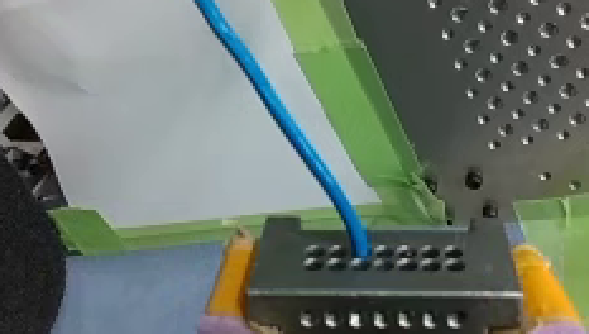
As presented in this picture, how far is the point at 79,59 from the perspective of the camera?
51.8cm

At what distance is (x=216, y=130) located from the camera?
0.505 meters

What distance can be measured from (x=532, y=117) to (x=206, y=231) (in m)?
0.286

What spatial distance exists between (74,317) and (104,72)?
1.071ft

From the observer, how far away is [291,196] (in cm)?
53.4

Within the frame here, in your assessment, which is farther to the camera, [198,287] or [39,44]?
[198,287]

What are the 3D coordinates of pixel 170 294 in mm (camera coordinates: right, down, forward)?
(-112, 117, 716)

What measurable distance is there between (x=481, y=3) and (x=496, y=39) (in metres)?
0.022

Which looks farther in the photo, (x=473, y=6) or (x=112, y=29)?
(x=112, y=29)

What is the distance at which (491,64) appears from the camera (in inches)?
15.49

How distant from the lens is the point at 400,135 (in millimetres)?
452

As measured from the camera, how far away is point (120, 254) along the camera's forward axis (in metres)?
0.708

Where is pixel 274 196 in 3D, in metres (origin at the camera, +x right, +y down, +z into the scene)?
(-0.014, 0.020, 0.540)

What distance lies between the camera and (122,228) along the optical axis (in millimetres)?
634

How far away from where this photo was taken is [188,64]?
472 millimetres

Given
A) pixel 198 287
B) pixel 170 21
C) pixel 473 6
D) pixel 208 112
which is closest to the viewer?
pixel 473 6

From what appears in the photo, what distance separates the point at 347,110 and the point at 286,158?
0.070m

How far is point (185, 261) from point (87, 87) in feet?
0.711

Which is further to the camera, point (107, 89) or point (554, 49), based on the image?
point (107, 89)

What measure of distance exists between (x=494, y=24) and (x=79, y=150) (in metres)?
0.342

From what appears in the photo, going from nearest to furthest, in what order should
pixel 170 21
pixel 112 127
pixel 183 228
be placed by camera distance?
pixel 170 21 → pixel 112 127 → pixel 183 228

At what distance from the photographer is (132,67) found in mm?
498

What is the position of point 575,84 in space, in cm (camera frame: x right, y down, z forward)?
(14.7, -4.3, 38.6)
